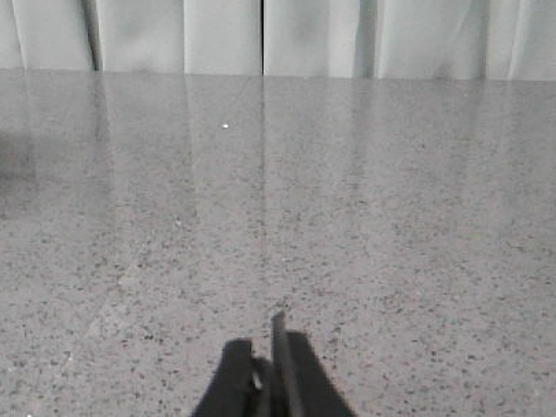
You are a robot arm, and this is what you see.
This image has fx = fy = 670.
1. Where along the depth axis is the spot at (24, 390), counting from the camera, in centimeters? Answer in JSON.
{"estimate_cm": 26.2}
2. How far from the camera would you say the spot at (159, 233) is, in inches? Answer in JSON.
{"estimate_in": 15.3}
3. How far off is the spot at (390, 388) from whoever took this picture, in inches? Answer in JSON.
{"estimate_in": 10.5}
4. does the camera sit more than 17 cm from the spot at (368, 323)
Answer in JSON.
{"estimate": true}
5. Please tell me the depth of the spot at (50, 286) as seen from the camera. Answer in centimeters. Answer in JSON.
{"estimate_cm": 33.4}
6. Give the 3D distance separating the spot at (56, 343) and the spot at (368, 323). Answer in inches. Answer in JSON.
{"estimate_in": 5.4}
